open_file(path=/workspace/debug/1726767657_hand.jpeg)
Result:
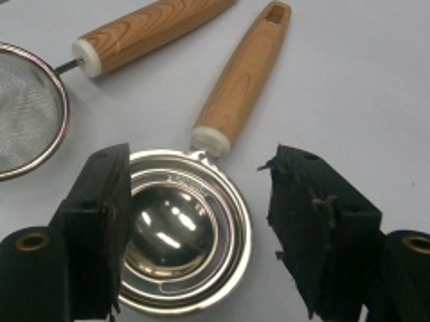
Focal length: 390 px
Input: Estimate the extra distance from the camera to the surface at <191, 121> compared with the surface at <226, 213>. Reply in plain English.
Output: 3.6 centimetres, approximately.
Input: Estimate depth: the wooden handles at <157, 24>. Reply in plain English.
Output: Roughly 20.6 centimetres from the viewpoint.
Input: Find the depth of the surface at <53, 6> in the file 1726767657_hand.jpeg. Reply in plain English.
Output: Its depth is about 22.8 centimetres.
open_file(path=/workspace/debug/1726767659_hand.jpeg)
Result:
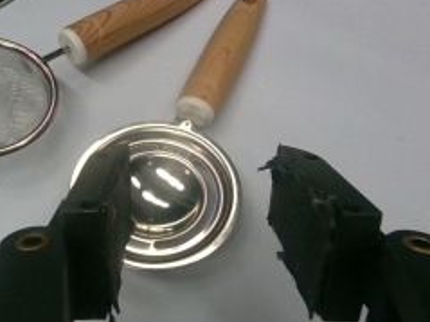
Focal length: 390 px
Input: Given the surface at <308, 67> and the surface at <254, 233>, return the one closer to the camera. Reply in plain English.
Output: Should be the surface at <254, 233>.
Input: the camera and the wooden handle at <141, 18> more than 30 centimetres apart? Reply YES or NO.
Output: NO.
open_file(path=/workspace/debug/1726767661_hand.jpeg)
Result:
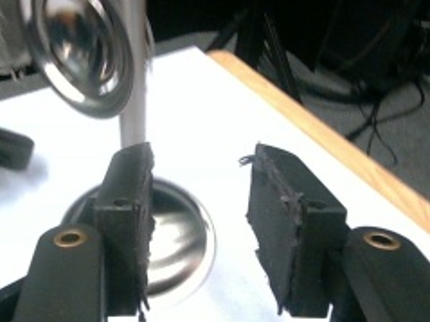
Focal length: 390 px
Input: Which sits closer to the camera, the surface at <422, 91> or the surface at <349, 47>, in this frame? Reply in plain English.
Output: The surface at <349, 47> sits closer.
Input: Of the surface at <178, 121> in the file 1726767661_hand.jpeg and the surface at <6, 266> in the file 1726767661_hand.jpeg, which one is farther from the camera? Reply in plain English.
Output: I think the surface at <178, 121> in the file 1726767661_hand.jpeg.
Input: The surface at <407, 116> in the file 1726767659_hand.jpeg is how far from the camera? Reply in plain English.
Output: Its depth is about 22.7 centimetres.
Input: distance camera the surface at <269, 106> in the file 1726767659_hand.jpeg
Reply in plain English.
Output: That's 21.8 centimetres.
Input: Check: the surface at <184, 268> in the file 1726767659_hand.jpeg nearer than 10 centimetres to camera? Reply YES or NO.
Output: NO.
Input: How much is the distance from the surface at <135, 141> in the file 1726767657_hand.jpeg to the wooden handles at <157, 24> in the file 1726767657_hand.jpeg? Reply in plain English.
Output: Just about 6.5 centimetres.
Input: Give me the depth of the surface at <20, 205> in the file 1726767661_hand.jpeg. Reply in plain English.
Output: Maybe 36.7 centimetres.
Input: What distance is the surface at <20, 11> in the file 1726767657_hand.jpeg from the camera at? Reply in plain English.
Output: The camera is 22.1 centimetres from the surface at <20, 11> in the file 1726767657_hand.jpeg.
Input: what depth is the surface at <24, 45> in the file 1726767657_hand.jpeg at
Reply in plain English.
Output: That's 20.9 centimetres.
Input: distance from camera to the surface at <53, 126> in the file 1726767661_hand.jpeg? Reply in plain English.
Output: Roughly 45.4 centimetres.
